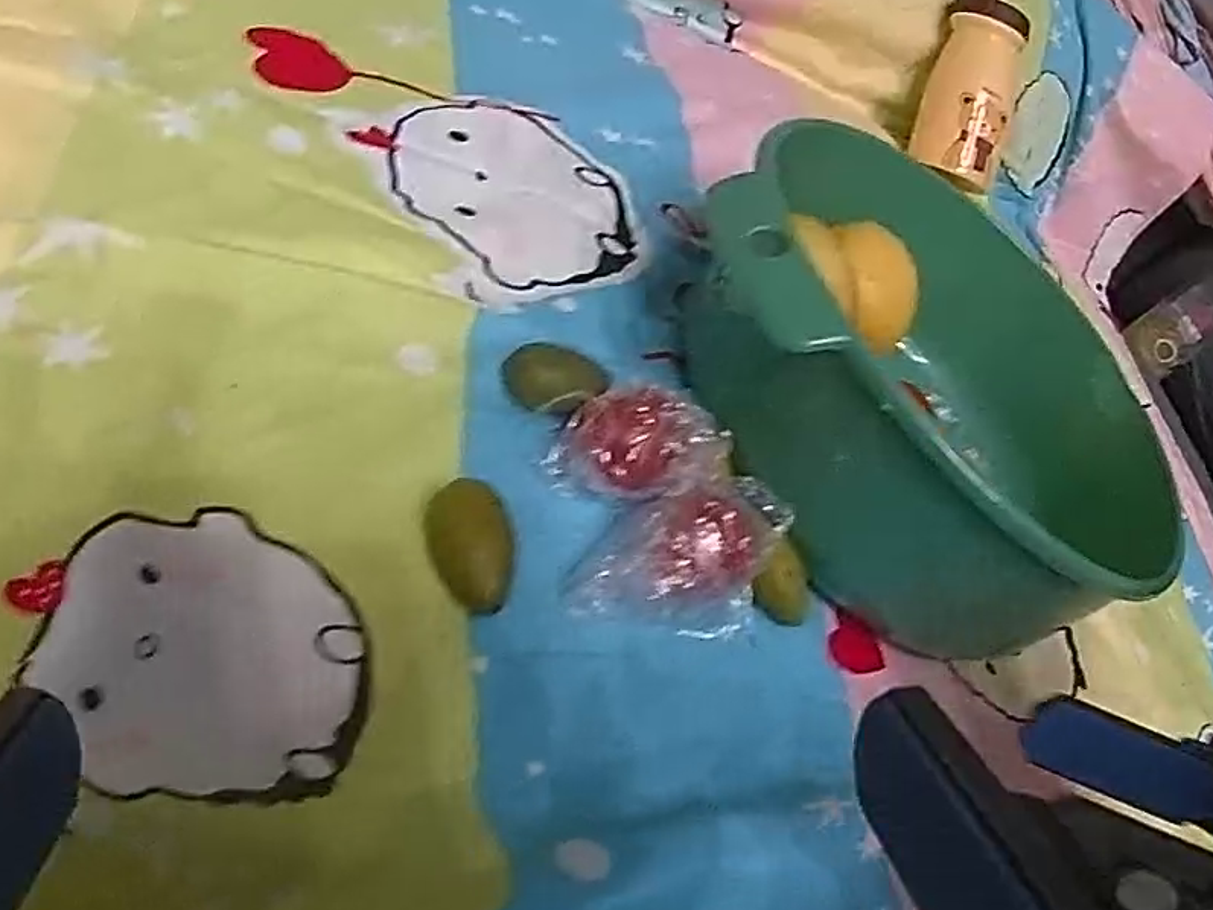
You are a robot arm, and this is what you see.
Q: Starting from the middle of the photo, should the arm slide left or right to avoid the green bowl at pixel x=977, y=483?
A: Left.
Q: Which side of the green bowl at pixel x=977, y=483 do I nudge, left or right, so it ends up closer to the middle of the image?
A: Right.
